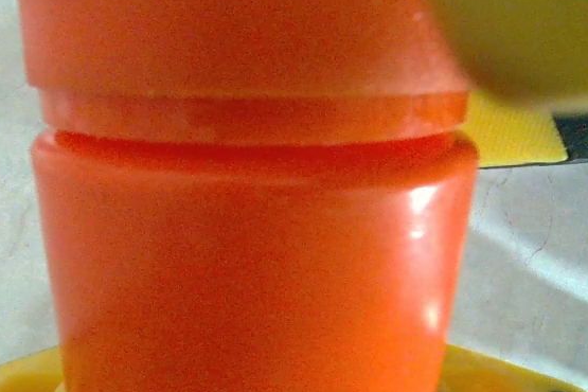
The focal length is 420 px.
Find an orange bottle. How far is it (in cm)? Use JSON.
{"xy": [254, 171], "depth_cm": 4.4}
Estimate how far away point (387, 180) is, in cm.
4.6
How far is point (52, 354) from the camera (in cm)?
7.3
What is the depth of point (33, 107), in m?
0.340
